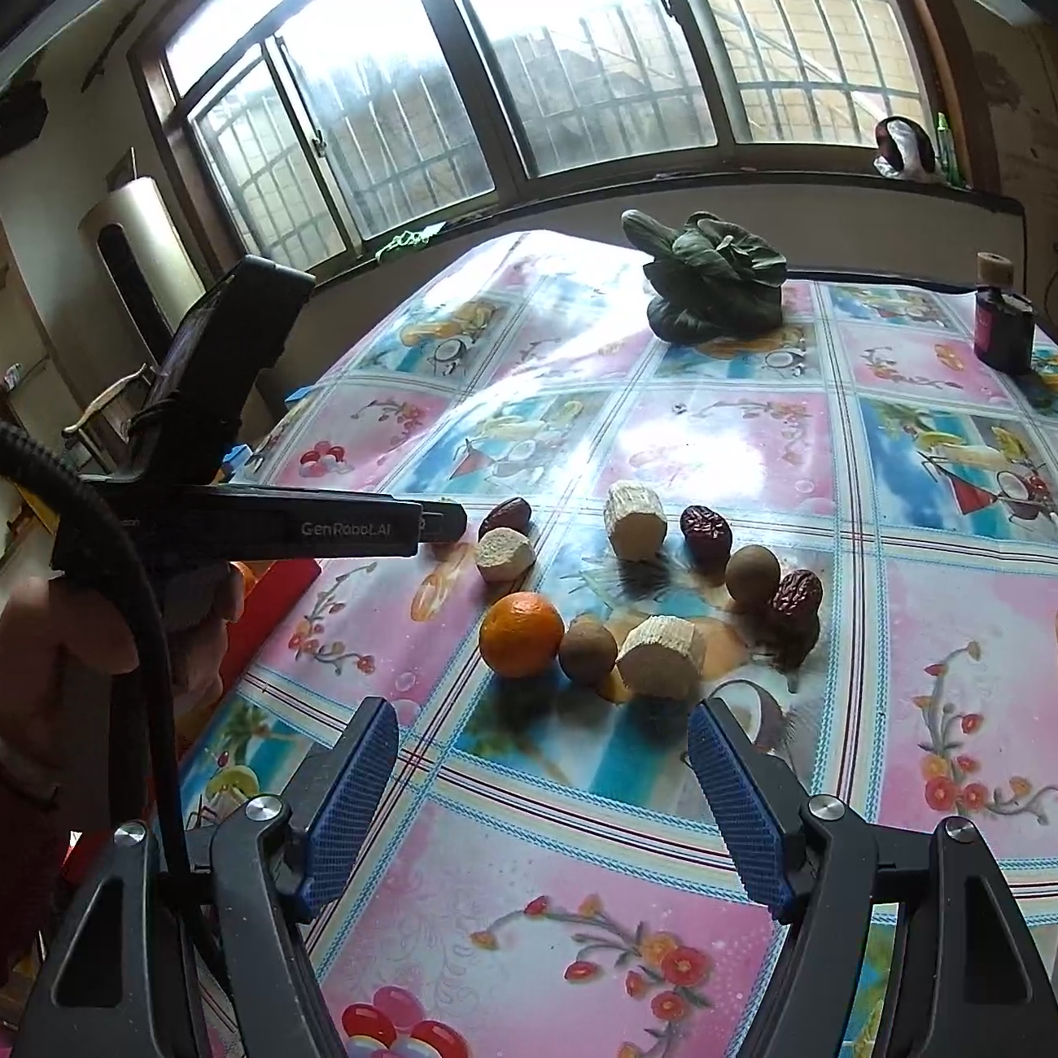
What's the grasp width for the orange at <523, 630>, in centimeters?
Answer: Best guess: 3cm.
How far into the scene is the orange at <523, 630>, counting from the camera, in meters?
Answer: The depth is 0.18m.
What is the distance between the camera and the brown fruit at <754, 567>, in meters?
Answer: About 0.17m.
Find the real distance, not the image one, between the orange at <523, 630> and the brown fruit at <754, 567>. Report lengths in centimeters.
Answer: About 9cm.
